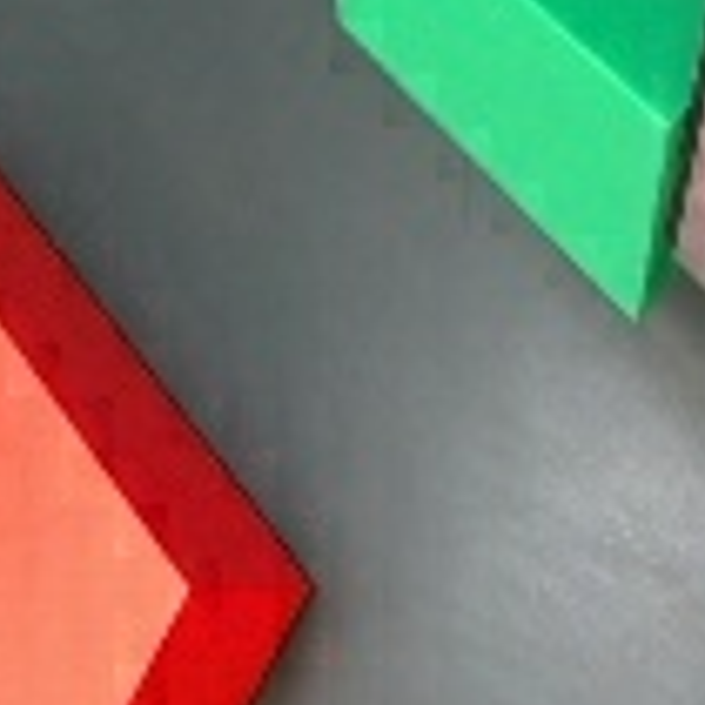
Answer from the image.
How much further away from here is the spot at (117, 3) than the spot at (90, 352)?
43mm.
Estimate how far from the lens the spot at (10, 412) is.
237mm.
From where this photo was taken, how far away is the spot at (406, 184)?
261mm.
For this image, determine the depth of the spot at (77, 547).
225mm.
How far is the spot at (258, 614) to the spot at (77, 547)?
41mm.
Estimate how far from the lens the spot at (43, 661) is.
225mm.
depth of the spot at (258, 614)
241mm.
